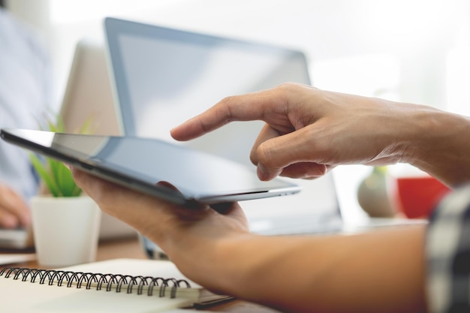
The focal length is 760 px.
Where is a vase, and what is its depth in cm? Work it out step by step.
Location: (64, 230)
Opposite edges: (58, 197), (73, 264)
Apparent size = √((73 - 58)² + (264 - 197)²) = 69 px
Actual size ≈ 6.6 cm
Depth = focal length × actual size / apparent size = 760 × 6.6 / 69 = 72.7 cm
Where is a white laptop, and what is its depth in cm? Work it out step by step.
Location: (197, 85)
Opposite edges: (106, 18), (361, 227)
Apparent size = √((361 - 106)² + (227 - 18)²) = 330 px
Actual size ≈ 37.6 cm
Depth = focal length × actual size / apparent size = 760 × 37.6 / 330 = 86.6 cm
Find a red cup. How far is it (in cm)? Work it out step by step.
Location: (419, 195)
Opposite edges: (397, 200), (449, 188)
Apparent size = √((449 - 397)² + (200 - 188)²) = 53 px
Actual size ≈ 8.3 cm
Depth = focal length × actual size / apparent size = 760 × 8.3 / 53 = 119.0 cm
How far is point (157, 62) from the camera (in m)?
0.82
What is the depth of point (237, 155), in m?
0.88
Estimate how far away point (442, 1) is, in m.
1.34
